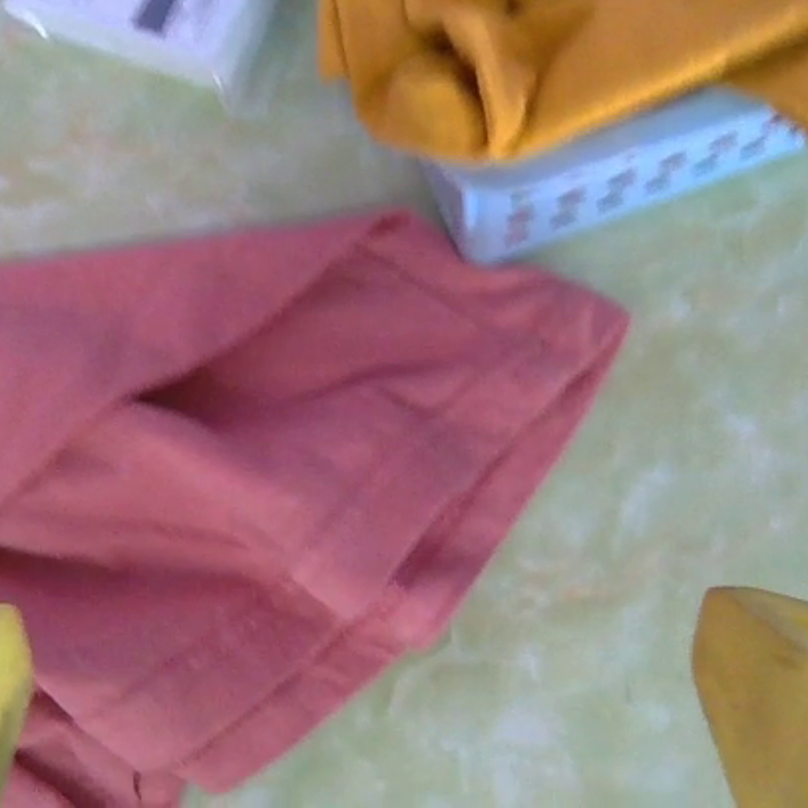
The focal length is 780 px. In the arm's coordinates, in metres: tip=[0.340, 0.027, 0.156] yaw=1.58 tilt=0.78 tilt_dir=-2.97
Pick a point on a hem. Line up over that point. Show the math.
Hem: at (259, 689)
Spot straight below the gripper: (438, 611)
Gap right in the image ≈ -0.052 m
Gap up in the image ≈ -0.020 m
Image right, in the arm's axes = (cos(yaw), sin(yaw)) = (cos(1.58), sin(1.58)) = (-0.009, 1.000)
Image up, in the arm's axes = (-sin(yaw), cos(yaw)) = (-1.000, -0.009)
Move = gap right * image right + gap up * image up = -0.052 * (-0.009, 1.000) + (-0.020) * (-1.000, -0.009) = (0.020, -0.052) m
Target = tip + move = (0.340, 0.027) + (0.020, -0.052) = (0.360, -0.025) m
Length of the move = sqrt(0.020^2 + (-0.052)^2) = 0.056 m
Lined up already (within 0.02 m)? 0.056 >= 0.02, so no
